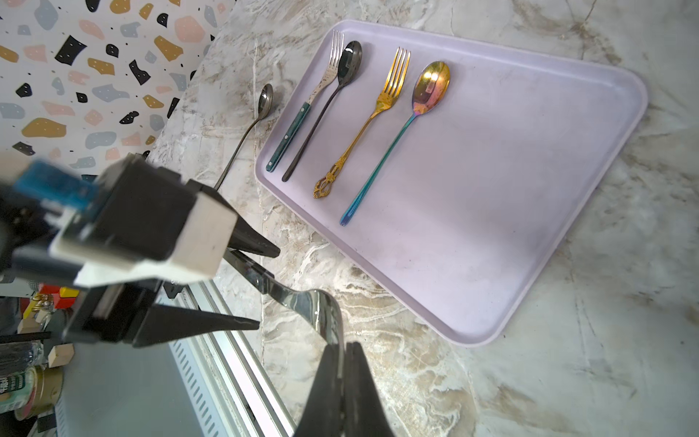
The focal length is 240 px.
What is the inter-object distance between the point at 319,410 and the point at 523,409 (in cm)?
23.3

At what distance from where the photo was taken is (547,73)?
244 millimetres

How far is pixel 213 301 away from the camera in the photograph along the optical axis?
1.299 ft

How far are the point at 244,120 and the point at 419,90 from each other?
325 mm

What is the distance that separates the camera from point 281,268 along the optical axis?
0.35 m

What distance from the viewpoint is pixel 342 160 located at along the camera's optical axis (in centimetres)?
33.0

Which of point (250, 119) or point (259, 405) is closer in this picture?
point (259, 405)

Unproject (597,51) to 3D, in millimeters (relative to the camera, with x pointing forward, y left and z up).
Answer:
(231, -240, 147)

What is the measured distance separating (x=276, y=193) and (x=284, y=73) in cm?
21.2

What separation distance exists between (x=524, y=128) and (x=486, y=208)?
8.3cm

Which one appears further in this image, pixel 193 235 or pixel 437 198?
pixel 437 198

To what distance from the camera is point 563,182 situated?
220 millimetres

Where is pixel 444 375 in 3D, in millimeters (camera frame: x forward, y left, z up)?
(233, -95, -140)

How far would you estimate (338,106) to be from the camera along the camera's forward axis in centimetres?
35.7

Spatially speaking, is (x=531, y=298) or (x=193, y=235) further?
(x=531, y=298)

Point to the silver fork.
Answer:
(302, 299)

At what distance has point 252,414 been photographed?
320 mm

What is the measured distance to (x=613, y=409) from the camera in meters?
0.18

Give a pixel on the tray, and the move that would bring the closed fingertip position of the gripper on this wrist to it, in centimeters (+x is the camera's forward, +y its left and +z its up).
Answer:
[491,189], offset (15.0, -14.7, 7.6)
